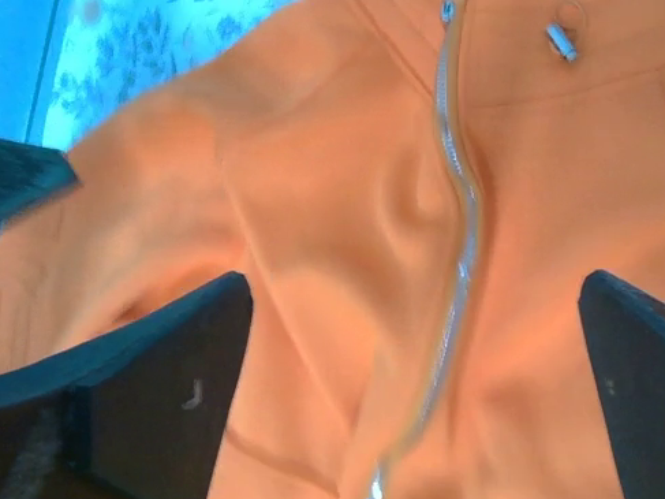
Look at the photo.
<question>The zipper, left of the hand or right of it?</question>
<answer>Right</answer>
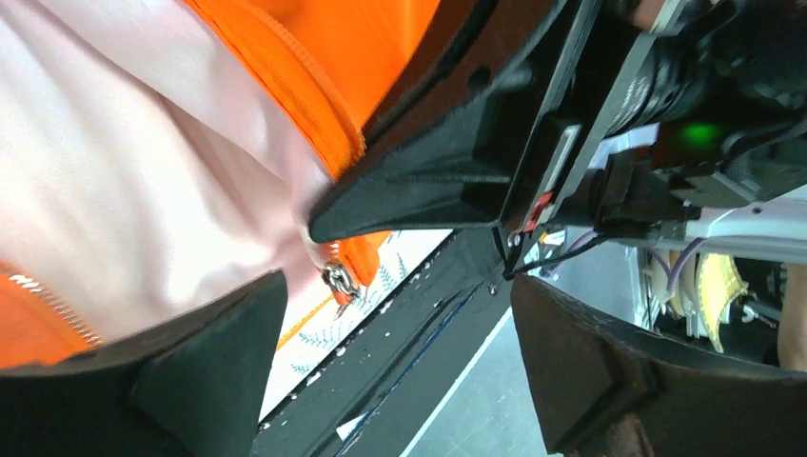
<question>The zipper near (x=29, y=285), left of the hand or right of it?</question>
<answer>Left</answer>
